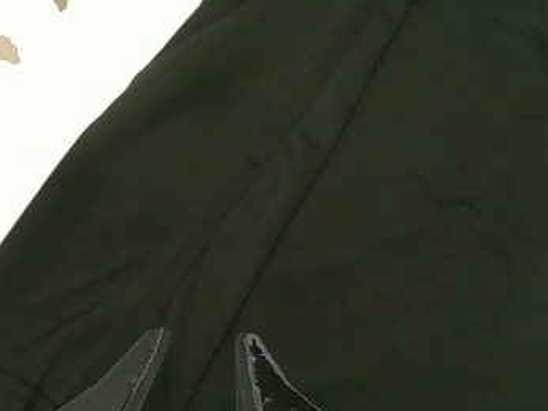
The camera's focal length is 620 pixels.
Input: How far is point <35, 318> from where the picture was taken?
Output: Estimated at 0.255 m.
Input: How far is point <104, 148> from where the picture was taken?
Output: Estimated at 0.267 m.
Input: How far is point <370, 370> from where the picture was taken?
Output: Estimated at 0.246 m.
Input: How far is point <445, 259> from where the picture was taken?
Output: Estimated at 0.254 m.
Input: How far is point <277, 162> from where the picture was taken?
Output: Estimated at 0.265 m.
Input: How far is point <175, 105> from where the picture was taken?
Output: Estimated at 0.270 m.
